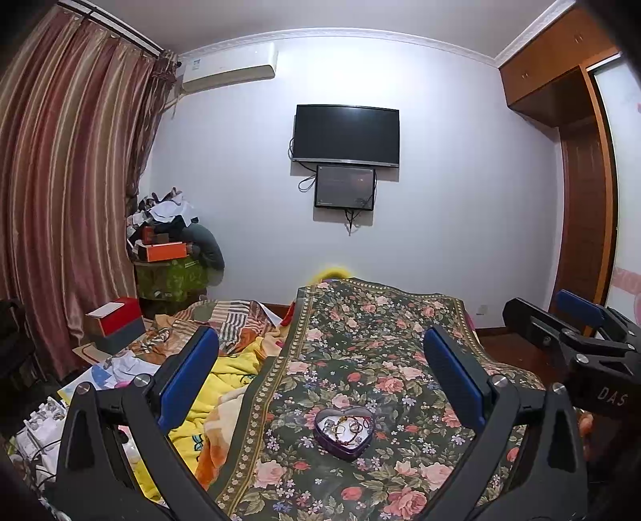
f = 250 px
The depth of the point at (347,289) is 101cm.
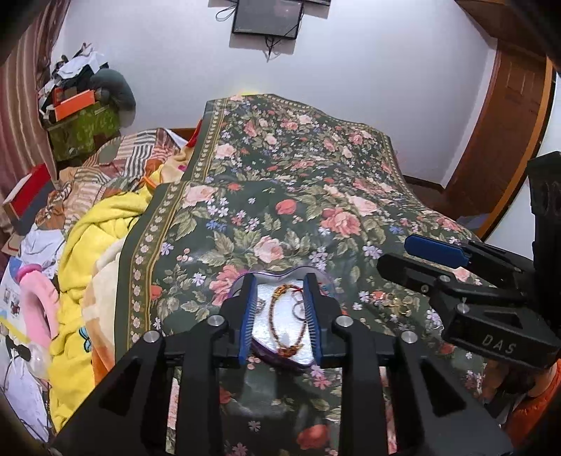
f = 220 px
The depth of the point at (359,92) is 127cm.
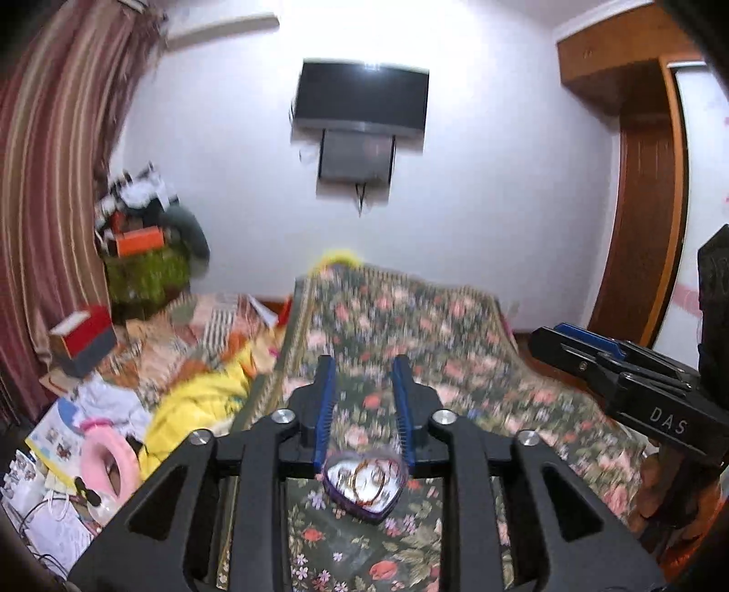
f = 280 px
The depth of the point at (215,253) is 159cm.
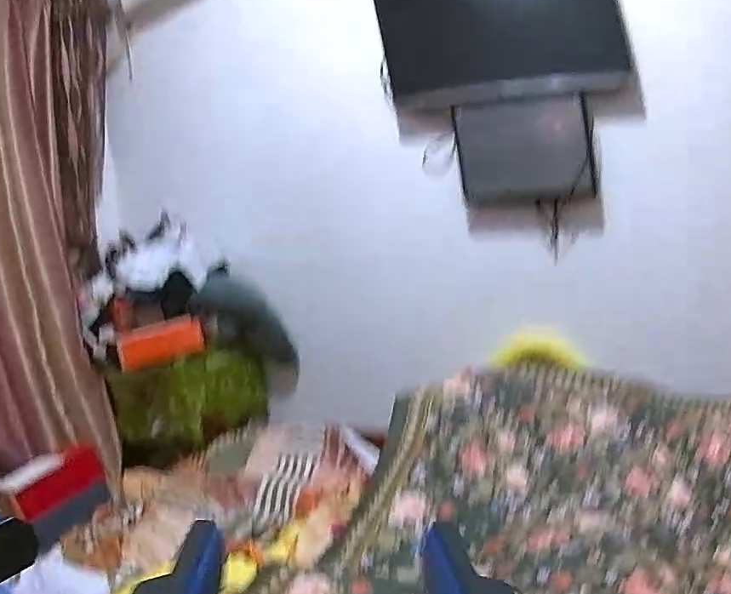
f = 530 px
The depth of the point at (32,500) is 98cm.
